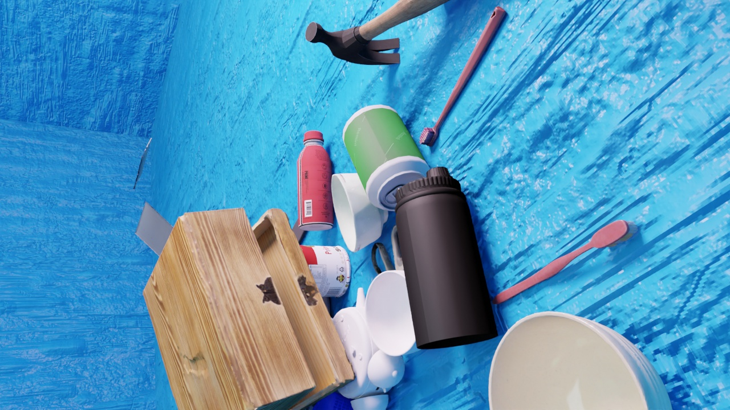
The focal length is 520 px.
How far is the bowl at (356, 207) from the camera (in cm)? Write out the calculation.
Opposite edges: (336, 173), (364, 247)
Real size across the view ≈ 11.5 cm
Size in the image = √((364 - 336)² + (247 - 173)²) = 79 px
Depth = focal length · real size / size in the image = 520 · 11.5 / 79 = 75.7 cm
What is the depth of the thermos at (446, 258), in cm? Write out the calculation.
Opposite edges: (431, 168), (466, 344)
Real size across the view ≈ 20.2 cm
Size in the image = √((466 - 431)² + (344 - 168)²) = 179 px
Depth = focal length · real size / size in the image = 520 · 20.2 / 179 = 58.7 cm
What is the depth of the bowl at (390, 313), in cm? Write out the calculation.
Opposite edges: (382, 271), (396, 356)
Real size across the view ≈ 10.8 cm
Size in the image = √((396 - 382)² + (356 - 271)²) = 86 px
Depth = focal length · real size / size in the image = 520 · 10.8 / 86 = 65.3 cm
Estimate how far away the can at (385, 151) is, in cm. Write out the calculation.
Opposite edges: (345, 124), (394, 210)
Real size across the view ≈ 13.4 cm
Size in the image = √((394 - 345)² + (210 - 124)²) = 99 px
Depth = focal length · real size / size in the image = 520 · 13.4 / 99 = 70.4 cm
